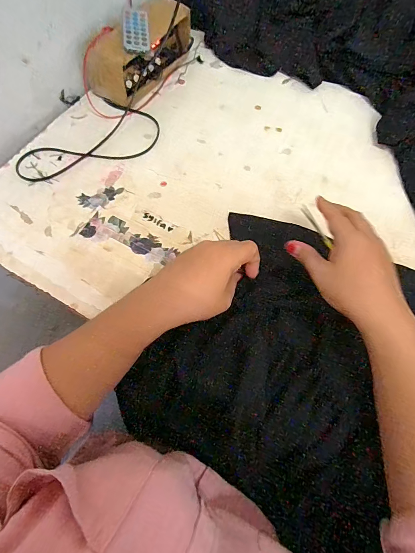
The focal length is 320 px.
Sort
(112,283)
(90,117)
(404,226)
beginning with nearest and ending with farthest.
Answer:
(112,283), (404,226), (90,117)

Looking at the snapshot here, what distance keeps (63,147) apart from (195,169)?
19.7 cm

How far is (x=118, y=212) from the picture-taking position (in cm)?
42.1

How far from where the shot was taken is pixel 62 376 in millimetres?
285

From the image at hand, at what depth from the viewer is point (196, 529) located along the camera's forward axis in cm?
25.7

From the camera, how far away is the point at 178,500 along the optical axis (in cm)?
26.2

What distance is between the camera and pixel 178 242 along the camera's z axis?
0.409 meters

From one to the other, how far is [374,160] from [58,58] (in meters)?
0.483

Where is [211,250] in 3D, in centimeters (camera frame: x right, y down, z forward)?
(0.4, -2.6, 31.3)

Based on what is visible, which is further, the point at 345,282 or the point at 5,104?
the point at 5,104

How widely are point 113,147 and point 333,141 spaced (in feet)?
1.093

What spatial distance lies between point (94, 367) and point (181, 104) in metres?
0.425

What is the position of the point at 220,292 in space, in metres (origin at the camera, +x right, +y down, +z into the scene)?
(0.012, 0.014, 0.309)

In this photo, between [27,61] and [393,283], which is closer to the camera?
[393,283]

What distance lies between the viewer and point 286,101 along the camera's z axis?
52.4 centimetres

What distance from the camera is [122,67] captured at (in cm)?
43.6

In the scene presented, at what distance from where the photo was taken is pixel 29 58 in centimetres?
39.8

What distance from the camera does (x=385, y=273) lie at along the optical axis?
0.292 meters

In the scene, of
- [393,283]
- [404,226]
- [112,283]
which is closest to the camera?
[393,283]

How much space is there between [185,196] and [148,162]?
83 millimetres

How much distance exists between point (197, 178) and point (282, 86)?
24.6cm

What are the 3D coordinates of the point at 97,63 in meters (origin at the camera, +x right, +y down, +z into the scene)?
(-0.158, -0.307, 0.438)

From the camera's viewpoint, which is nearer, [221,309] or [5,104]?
[221,309]
